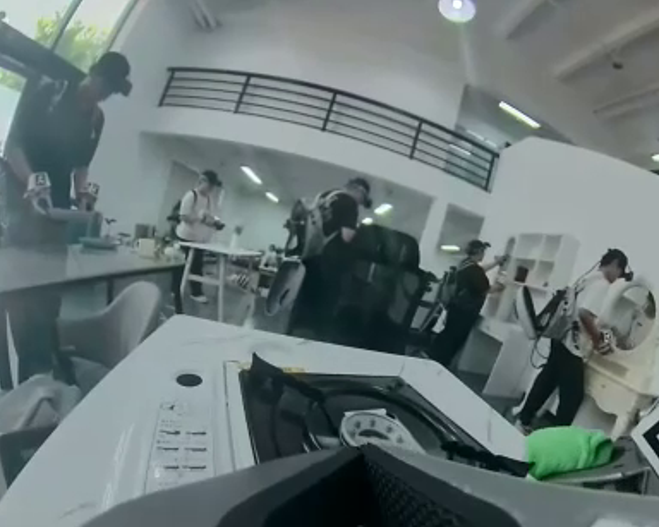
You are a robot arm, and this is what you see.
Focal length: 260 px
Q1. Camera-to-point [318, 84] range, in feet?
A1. 13.4

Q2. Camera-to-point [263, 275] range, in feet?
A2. 14.2

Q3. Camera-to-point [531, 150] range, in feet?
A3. 10.3

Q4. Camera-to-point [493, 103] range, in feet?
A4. 14.1

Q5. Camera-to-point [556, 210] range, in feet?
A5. 8.1

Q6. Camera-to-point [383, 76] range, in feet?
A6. 13.5

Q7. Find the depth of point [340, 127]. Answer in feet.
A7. 13.6

